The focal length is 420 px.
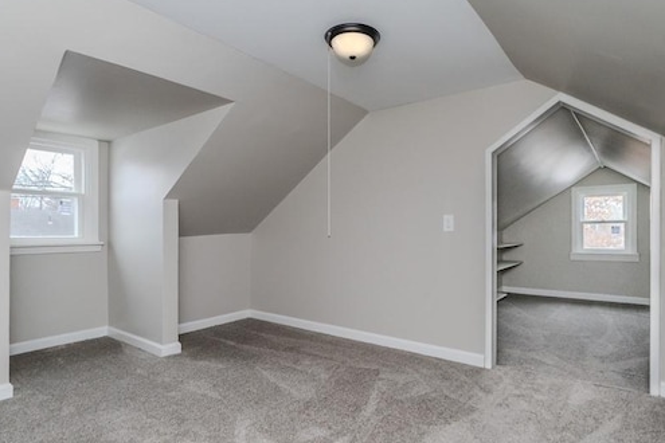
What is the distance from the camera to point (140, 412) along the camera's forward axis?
2.37 metres

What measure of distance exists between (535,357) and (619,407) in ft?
3.00

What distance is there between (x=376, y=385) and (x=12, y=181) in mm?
2550

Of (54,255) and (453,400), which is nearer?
(453,400)

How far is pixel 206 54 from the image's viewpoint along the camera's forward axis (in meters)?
2.46

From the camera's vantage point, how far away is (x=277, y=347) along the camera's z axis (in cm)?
357

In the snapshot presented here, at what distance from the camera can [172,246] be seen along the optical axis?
137 inches

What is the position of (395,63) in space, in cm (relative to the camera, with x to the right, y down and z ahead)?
(39, -97, 263)

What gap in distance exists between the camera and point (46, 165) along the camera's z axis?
370 centimetres

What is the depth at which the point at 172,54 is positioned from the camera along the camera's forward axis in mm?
2368

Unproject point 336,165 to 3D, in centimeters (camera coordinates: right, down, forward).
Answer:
(4, -51, 392)

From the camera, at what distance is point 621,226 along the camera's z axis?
552 centimetres

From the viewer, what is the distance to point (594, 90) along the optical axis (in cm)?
228

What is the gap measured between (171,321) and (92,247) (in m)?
1.16

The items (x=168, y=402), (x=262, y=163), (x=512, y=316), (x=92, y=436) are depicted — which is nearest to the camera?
(x=92, y=436)

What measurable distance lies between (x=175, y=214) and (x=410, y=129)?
6.63ft

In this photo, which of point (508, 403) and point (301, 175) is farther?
point (301, 175)

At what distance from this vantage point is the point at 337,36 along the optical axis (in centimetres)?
216

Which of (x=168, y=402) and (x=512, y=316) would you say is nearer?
(x=168, y=402)

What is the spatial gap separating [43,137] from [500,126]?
3625mm

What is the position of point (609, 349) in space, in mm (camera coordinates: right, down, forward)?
(2280, 1056, 3339)

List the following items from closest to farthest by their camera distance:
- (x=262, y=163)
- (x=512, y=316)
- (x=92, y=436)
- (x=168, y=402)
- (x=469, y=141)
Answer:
(x=92, y=436) → (x=168, y=402) → (x=469, y=141) → (x=262, y=163) → (x=512, y=316)

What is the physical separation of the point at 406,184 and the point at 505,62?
1190 millimetres
